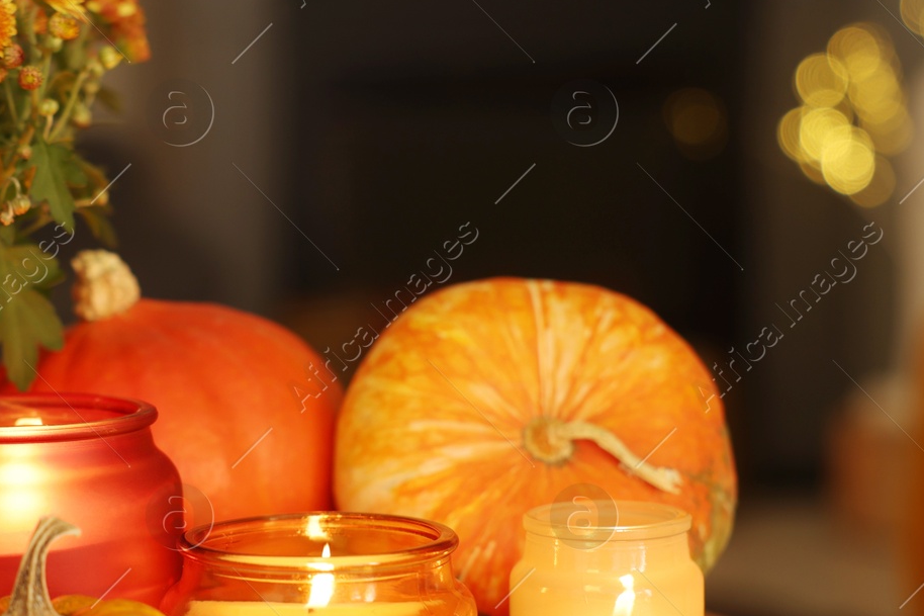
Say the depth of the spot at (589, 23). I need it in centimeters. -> Somewhere near 310.8 cm.
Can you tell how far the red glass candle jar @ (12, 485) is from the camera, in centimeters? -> It's about 84.0 cm away.
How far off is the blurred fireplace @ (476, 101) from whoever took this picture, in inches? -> Roughly 121.7 in.
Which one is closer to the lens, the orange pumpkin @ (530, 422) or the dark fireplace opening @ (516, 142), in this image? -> Pretty sure it's the orange pumpkin.
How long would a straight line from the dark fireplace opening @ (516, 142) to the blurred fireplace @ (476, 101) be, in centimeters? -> I get 7.1 cm.
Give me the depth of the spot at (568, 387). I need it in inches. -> That's 36.9 in.
